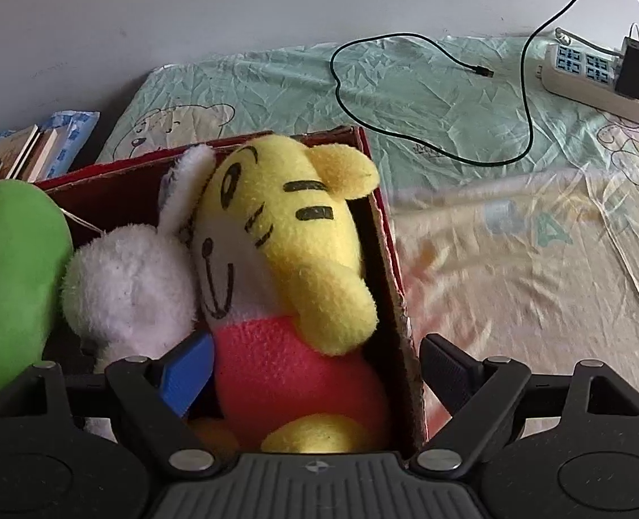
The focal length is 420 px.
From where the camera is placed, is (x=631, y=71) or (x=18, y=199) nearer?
(x=18, y=199)

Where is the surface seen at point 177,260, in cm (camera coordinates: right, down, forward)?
(-6.6, 0.1, 19.0)

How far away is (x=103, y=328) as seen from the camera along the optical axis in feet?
0.547

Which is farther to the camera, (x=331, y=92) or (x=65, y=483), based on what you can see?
(x=331, y=92)

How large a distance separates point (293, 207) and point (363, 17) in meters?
0.486

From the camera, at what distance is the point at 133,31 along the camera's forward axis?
20.81 inches

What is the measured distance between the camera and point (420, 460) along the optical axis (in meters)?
0.058

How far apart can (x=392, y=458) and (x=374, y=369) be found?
126 mm

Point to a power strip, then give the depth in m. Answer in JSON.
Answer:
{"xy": [601, 83], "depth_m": 0.393}

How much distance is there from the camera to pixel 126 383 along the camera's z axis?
0.265ft

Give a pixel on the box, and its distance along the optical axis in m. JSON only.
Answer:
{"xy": [391, 258], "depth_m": 0.183}

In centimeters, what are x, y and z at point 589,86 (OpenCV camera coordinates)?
(32.7, -20.2, 40.1)

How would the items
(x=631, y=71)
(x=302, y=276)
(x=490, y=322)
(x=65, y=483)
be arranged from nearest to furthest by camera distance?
1. (x=65, y=483)
2. (x=302, y=276)
3. (x=490, y=322)
4. (x=631, y=71)

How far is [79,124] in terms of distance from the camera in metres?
0.546

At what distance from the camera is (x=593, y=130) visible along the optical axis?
1.290ft

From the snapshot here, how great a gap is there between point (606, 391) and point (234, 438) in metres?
0.173

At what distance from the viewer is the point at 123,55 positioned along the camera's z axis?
22.06 inches

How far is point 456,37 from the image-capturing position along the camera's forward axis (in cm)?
53.5

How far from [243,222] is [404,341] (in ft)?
0.262
